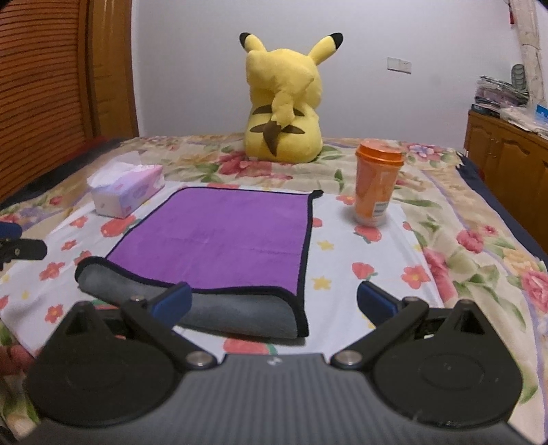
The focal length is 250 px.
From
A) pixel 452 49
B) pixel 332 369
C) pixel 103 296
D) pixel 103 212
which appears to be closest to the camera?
pixel 332 369

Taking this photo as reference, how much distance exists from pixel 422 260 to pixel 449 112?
5.373 ft

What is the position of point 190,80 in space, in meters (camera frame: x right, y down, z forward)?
(-0.610, -1.031, 1.525)

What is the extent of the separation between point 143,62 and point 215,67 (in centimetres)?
63.4

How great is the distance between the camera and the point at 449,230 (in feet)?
1.404

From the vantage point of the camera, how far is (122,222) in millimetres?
412

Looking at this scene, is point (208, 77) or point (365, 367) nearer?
point (365, 367)

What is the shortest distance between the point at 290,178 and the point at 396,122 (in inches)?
50.33

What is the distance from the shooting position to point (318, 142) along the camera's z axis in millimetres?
740

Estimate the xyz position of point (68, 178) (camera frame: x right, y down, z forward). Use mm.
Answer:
(-647, -143, 585)

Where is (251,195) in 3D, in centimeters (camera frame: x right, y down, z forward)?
(-4.8, -5.8, 49.8)

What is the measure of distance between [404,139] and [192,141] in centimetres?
137.8

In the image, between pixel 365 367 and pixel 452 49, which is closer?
pixel 365 367

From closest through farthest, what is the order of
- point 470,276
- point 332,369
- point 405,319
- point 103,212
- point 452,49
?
point 332,369, point 405,319, point 470,276, point 103,212, point 452,49

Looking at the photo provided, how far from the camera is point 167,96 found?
160.3 centimetres

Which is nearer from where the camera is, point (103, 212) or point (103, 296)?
point (103, 296)

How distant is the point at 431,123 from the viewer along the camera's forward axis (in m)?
1.415

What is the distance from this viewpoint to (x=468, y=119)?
131.2 centimetres

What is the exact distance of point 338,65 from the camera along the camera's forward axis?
1.350 meters

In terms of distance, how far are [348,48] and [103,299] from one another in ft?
5.654

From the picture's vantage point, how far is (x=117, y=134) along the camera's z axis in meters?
1.524

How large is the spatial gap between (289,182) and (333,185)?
107 millimetres

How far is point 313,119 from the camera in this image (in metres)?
0.721
